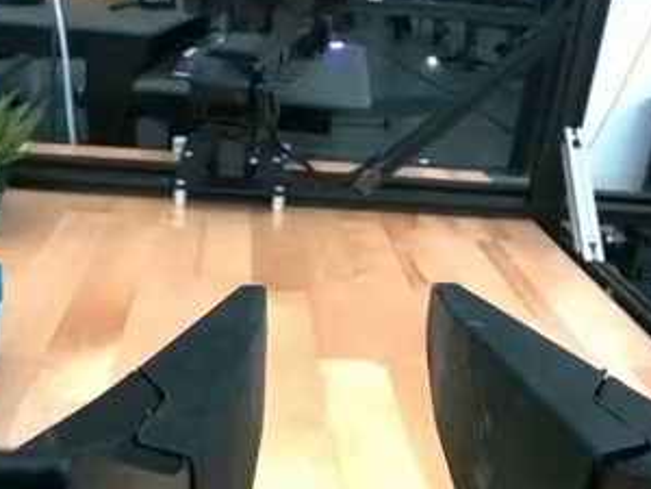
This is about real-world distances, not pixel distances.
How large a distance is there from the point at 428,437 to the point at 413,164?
466mm

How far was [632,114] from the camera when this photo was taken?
3493 mm

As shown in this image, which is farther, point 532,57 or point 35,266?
point 532,57

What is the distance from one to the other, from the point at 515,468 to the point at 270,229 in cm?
64.9

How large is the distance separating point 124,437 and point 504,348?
4.4cm

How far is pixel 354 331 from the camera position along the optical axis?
1.800 ft

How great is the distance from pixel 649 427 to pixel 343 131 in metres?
1.01

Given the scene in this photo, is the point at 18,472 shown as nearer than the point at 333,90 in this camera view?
Yes

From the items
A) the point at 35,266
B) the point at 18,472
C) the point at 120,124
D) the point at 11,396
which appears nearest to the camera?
the point at 18,472

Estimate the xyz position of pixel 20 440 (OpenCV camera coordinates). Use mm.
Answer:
(-172, 110, 394)

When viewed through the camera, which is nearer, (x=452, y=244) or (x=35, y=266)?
(x=35, y=266)

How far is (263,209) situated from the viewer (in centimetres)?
76.2

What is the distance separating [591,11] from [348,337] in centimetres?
44.7

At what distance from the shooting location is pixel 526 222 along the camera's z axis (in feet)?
2.68

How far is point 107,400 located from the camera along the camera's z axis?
69 mm

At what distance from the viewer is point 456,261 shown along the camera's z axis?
69.7cm

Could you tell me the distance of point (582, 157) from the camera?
777 millimetres

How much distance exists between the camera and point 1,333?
487 mm

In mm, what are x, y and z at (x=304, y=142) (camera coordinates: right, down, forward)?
(-32, -155, 1052)

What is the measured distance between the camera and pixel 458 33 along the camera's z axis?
344.9 cm

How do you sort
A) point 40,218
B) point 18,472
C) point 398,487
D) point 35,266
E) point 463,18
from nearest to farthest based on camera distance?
point 18,472 < point 398,487 < point 35,266 < point 40,218 < point 463,18

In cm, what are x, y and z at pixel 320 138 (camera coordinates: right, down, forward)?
(-1.0, -16.3, 106.3)

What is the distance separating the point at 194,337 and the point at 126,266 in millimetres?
544
